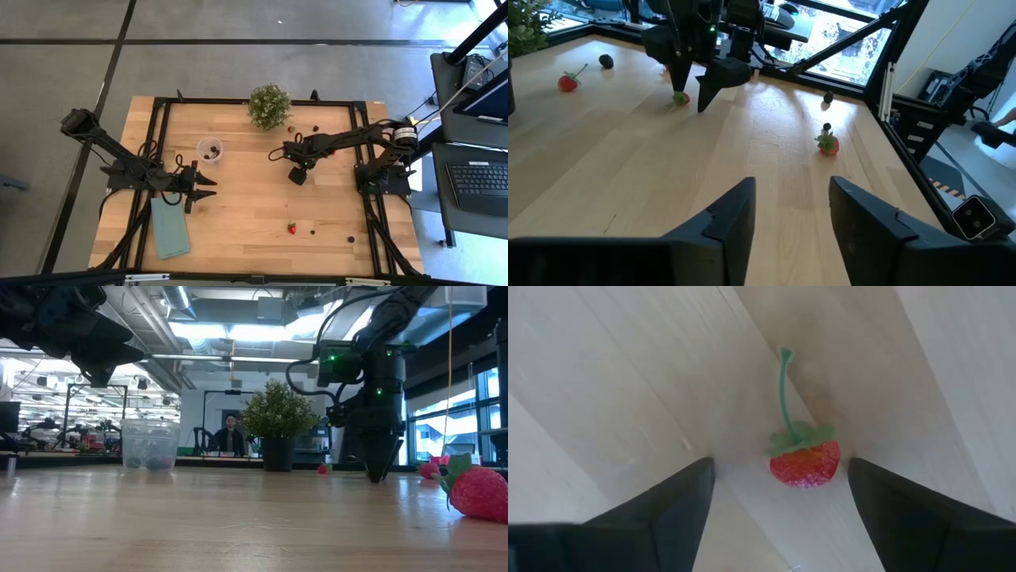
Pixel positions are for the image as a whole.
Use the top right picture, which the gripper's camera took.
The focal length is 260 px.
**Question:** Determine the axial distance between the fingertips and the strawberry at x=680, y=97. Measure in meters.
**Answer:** 0.360 meters

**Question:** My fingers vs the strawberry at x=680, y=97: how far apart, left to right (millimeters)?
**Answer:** Left 160 millimeters

